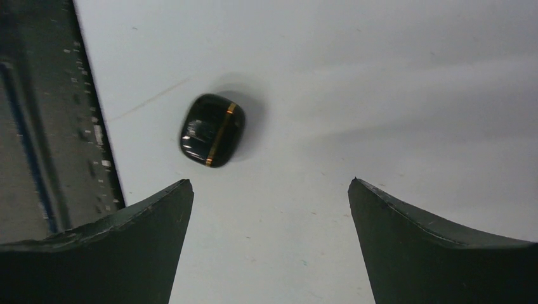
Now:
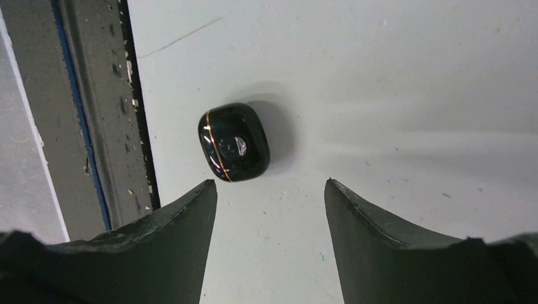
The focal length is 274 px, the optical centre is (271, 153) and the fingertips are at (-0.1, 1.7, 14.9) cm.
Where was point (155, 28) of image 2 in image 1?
[124, 94]
